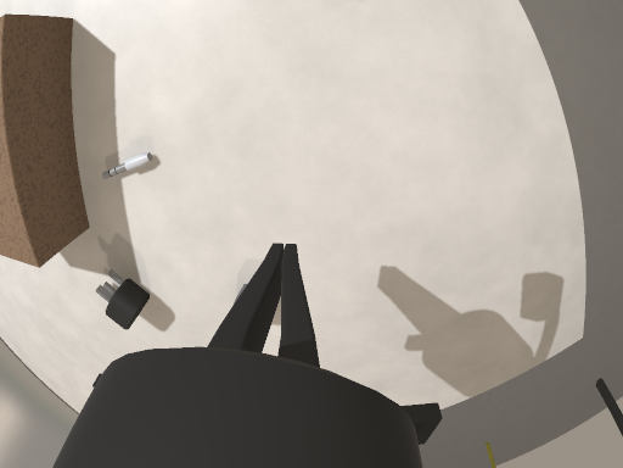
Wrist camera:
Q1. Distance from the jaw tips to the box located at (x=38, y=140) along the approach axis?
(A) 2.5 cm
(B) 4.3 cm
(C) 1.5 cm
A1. B

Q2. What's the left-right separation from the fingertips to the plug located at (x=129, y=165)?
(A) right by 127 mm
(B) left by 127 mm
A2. B

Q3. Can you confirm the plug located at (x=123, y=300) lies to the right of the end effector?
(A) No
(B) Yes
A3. A

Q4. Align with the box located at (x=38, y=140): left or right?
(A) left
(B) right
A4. A

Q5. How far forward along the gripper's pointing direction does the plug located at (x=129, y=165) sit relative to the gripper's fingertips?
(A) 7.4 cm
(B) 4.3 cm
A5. A

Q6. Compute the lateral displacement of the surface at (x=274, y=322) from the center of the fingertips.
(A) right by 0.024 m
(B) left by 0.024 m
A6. B

